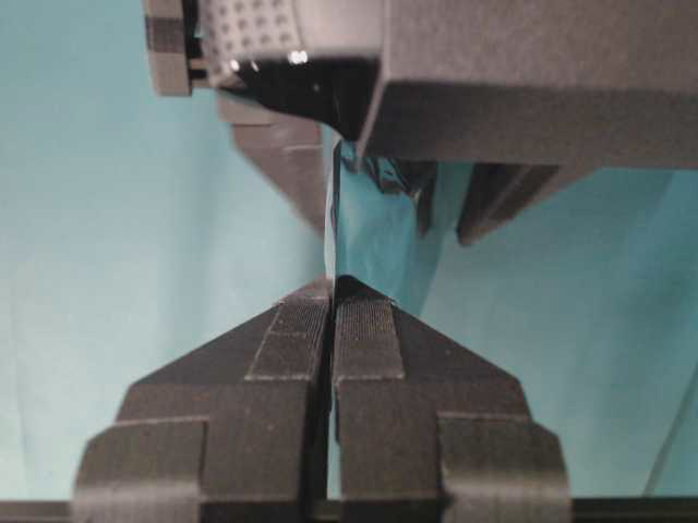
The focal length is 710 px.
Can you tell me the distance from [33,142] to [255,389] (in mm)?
274

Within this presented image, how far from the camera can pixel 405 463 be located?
78 millimetres

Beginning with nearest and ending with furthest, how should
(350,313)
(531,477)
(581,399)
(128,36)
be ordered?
(531,477) → (350,313) → (128,36) → (581,399)

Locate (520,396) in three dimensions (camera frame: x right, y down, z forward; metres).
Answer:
(0.022, 0.015, 0.087)

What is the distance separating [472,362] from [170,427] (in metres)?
0.04

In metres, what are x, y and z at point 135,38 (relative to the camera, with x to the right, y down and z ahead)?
(-0.087, -0.097, 0.294)

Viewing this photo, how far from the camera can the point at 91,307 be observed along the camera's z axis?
1.170 ft

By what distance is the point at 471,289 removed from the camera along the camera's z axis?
324 millimetres

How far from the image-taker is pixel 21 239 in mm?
344

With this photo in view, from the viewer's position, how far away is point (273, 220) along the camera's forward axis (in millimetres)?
322

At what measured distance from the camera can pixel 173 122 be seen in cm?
30.8

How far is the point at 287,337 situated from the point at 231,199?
217 millimetres

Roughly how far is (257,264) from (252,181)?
0.04 metres

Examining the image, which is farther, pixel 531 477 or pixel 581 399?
pixel 581 399

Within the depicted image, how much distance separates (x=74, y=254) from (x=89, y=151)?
5.4 centimetres

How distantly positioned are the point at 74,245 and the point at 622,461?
29.1 cm

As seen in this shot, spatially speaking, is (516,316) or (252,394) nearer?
(252,394)

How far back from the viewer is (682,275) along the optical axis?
0.31m

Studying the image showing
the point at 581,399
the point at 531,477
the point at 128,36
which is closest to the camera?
the point at 531,477

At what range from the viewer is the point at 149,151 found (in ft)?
1.03

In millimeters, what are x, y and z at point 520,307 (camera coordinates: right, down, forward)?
(81, 17, 325)

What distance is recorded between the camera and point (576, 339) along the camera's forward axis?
12.92 inches
